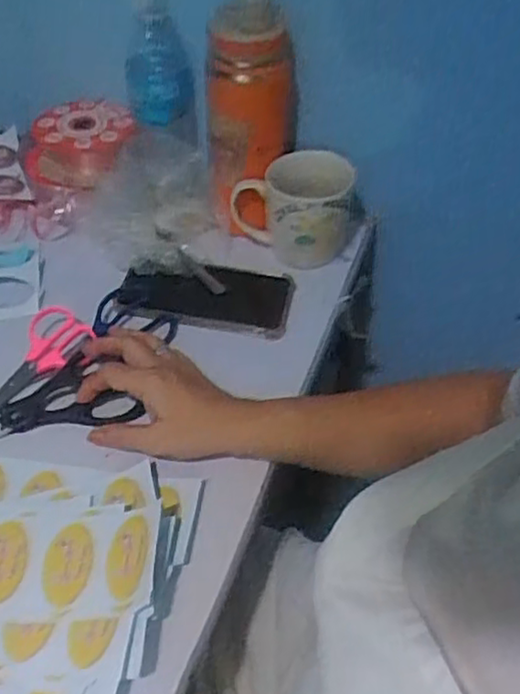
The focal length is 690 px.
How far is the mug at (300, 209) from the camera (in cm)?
68.6
